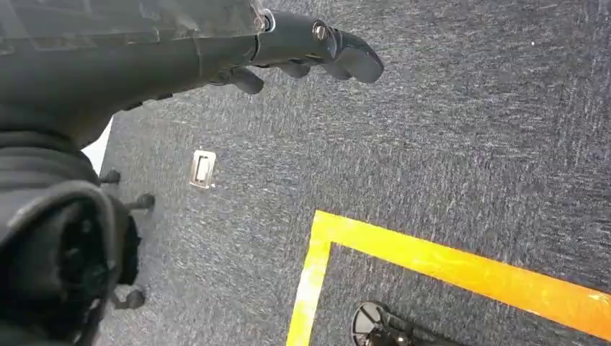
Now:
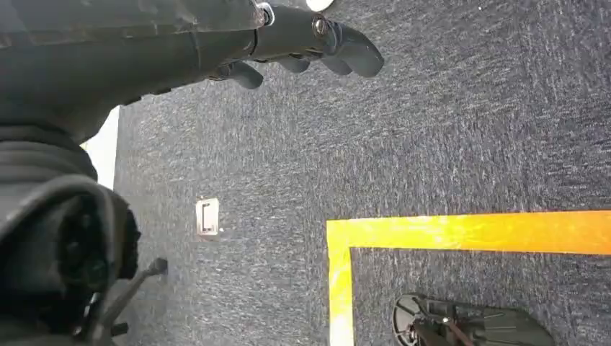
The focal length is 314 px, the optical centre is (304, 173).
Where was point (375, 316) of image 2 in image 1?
[338, 311]
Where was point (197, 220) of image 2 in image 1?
[192, 168]
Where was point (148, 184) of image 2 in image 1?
[150, 117]
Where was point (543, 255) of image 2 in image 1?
[509, 307]
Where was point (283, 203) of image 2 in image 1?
[278, 179]
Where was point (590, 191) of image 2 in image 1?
[574, 264]
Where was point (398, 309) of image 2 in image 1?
[361, 313]
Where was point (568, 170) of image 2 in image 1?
[561, 238]
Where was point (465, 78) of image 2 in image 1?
[492, 114]
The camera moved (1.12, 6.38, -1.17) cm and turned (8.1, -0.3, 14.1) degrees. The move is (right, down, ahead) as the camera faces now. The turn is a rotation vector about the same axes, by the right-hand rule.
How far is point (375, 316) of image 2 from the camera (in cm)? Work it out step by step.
In image 1: (338, 311)
Lens distortion: small
Without the rotation = (338, 311) rotated by (-8.1, 0.3, -14.1) degrees = (383, 353)
Shift in y = 353 - 316 = 37 px
Pixels from centre = 353 - 173 = 180 px
Depth = (focal length * move down - pixels from centre * move ahead) / shift = (314 * 6.38 - 180 * (-1.17)) / 37 = (2003.32 - (-210.6)) / 37 = 2213.92 / 37 = 59.8 cm
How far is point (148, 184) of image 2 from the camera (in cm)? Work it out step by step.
In image 1: (150, 117)
Lens distortion: small
Without the rotation = (150, 117) rotated by (-8.1, 0.3, -14.1) degrees = (150, 200)
Shift in y = 200 - 184 = 16 px
Pixels from centre = 200 - 173 = 27 px
Depth = (focal length * move down - pixels from centre * move ahead) / shift = (314 * 6.38 - 27 * (-1.17)) / 16 = (2003.32 - (-31.59)) / 16 = 2034.91 / 16 = 127.2 cm
